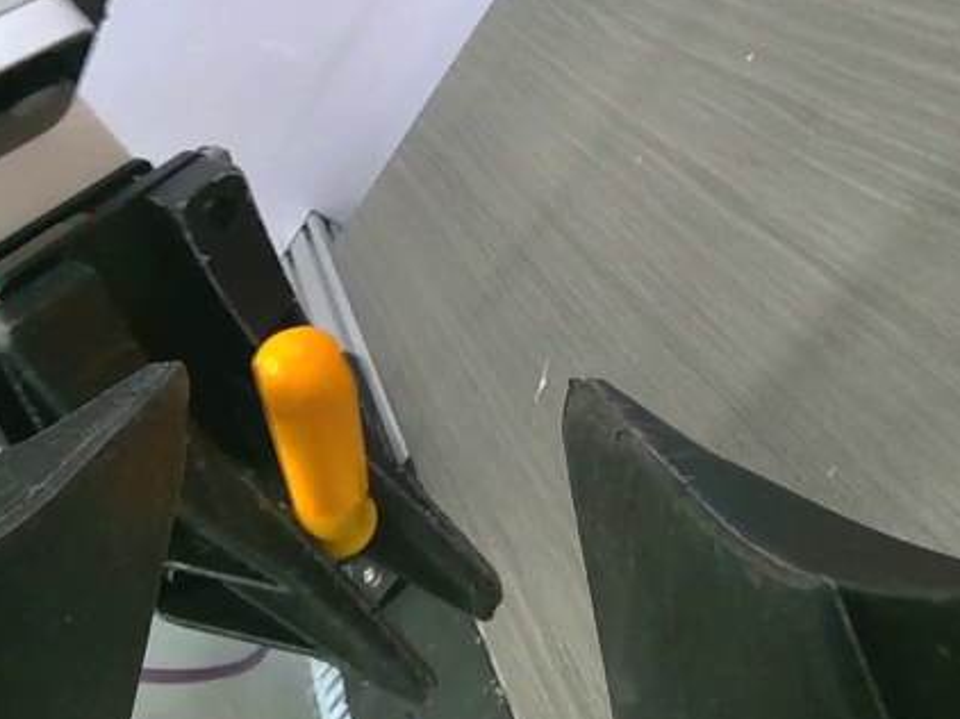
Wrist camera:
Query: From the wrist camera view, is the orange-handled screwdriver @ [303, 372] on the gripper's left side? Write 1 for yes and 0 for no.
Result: 1
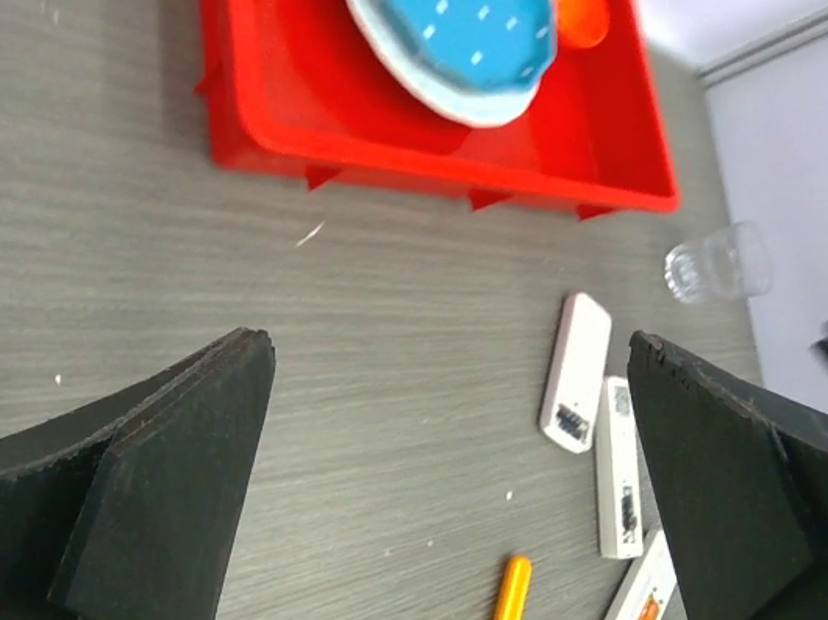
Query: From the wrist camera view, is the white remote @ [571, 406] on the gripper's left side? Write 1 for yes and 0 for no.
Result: 0
